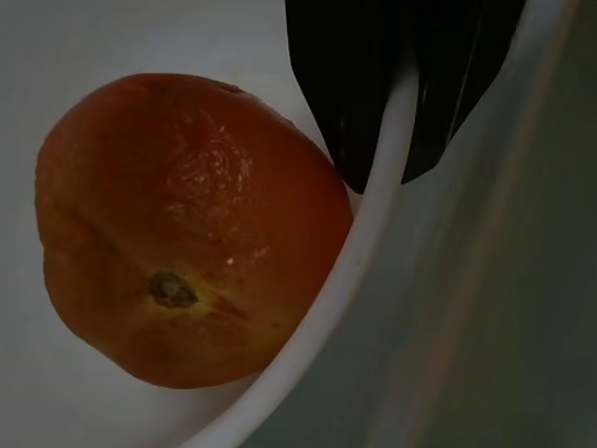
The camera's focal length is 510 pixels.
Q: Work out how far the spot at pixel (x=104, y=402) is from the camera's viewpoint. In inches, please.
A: 4.9 inches.
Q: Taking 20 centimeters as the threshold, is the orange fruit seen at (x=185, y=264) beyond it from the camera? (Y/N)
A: N
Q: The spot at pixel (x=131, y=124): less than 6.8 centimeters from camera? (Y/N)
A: N
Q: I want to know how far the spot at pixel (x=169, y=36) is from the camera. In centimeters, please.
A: Estimated at 15.4 centimeters.
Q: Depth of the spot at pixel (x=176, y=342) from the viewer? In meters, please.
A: 0.096 meters.
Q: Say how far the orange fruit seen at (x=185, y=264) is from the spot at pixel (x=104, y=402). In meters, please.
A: About 0.056 meters, straight-line.
